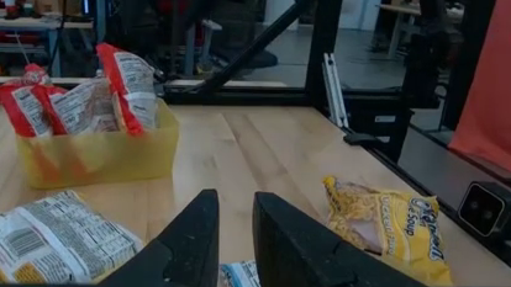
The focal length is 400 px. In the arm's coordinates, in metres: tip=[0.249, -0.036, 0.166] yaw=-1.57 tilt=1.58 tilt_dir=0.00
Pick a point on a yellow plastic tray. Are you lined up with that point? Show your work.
Yellow plastic tray: pixel (100, 153)
Spot straight below the gripper: below the picture
Error right in the picture ~ -0.122 m
Error up in the picture ~ 0.324 m
Picture right, in the arm's axes = (cos(yaw), sin(yaw)) = (cos(-1.57), sin(-1.57)) = (0.001, -1.000)
Picture up, in the arm's axes = (-sin(yaw), cos(yaw)) = (1.000, 0.001)
Move = error right * picture right + error up * picture up = -0.122 * (0.001, -1.000) + 0.324 * (1.000, 0.001) = (0.324, 0.122) m
Goal = tip + move = (0.249, -0.036) + (0.324, 0.122) = (0.573, 0.086) m
Distance to move = sqrt(0.324**2 + 0.122**2) = 0.346 m
Lined up (within 0.02 m)? 0.346 >= 0.02, so no
